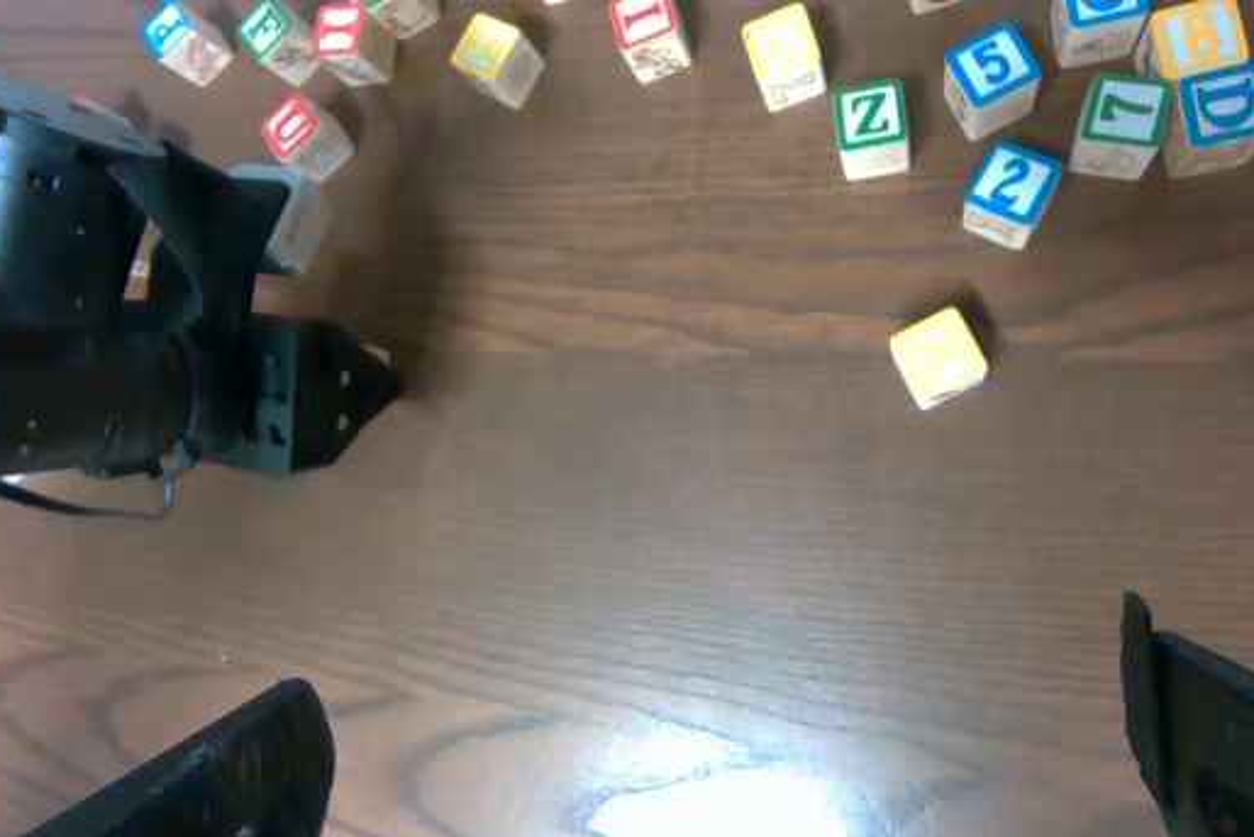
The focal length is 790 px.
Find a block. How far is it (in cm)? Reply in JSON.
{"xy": [1016, 181], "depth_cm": 32.5}
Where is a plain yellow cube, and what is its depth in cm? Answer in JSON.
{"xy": [940, 357], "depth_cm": 32.5}
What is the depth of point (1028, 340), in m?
0.35
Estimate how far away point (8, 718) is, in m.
0.47
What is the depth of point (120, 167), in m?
0.25
